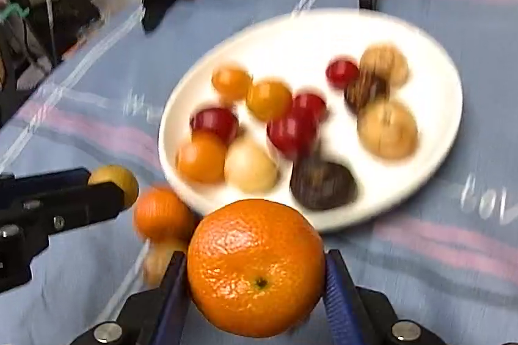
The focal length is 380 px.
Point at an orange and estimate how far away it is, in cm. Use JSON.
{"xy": [255, 261], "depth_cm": 10.3}
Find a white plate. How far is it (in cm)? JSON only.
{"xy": [292, 49], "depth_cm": 37.8}
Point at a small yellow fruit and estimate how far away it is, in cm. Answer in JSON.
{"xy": [119, 176], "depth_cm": 18.2}
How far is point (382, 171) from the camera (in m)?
0.261
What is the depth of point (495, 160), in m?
0.241
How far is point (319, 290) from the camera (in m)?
0.108
